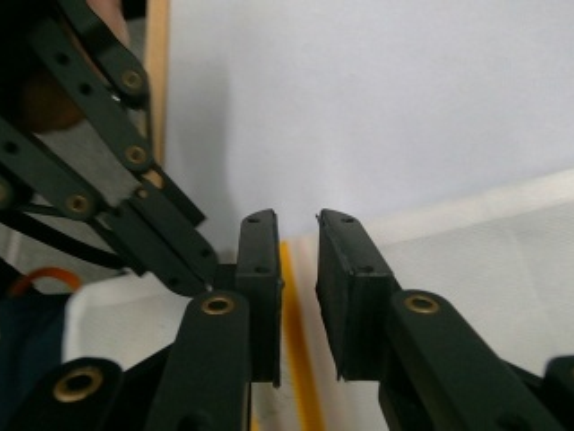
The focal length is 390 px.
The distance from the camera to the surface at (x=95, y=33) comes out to 110 millimetres.
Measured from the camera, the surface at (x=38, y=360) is 193 millimetres away.
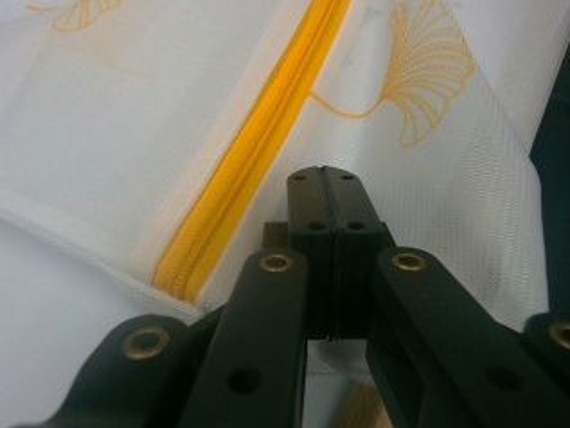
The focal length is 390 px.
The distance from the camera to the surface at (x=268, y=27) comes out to 139 millimetres.
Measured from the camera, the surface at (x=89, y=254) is 113 millimetres away.
